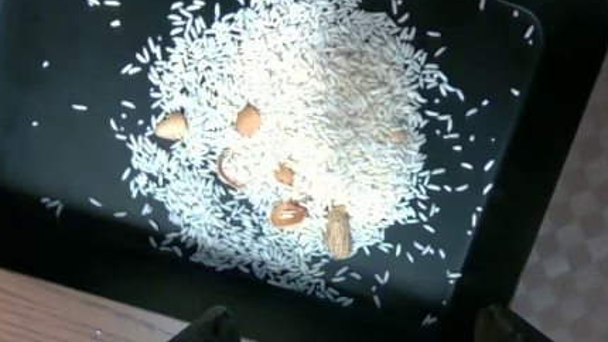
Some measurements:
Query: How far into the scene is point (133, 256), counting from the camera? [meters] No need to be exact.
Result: 0.23 m
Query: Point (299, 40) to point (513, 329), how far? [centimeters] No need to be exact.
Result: 17 cm
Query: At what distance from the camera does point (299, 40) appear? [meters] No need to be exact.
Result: 0.21 m
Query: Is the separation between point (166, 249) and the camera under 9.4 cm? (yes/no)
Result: No
